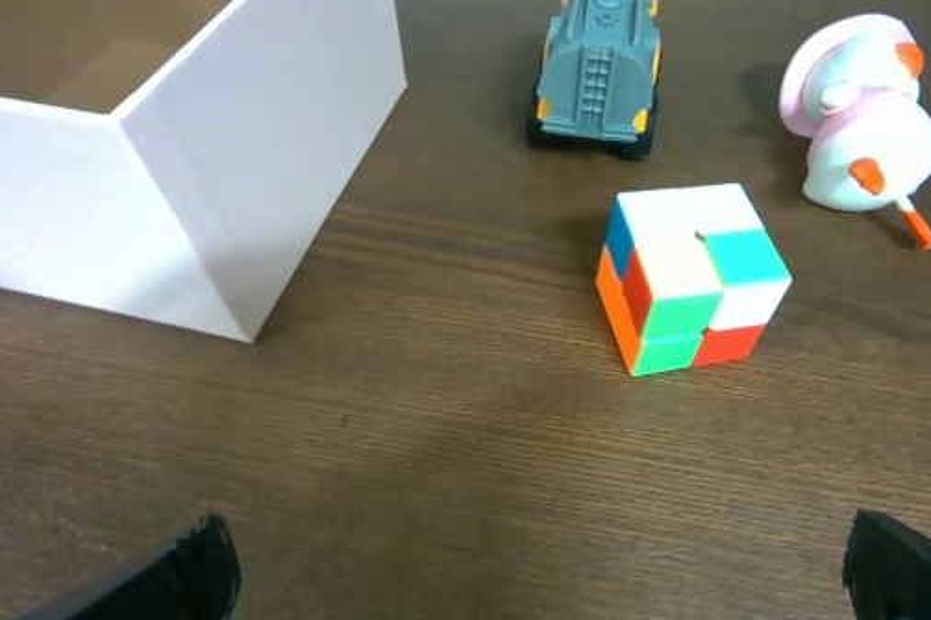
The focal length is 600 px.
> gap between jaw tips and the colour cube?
around 13.0 centimetres
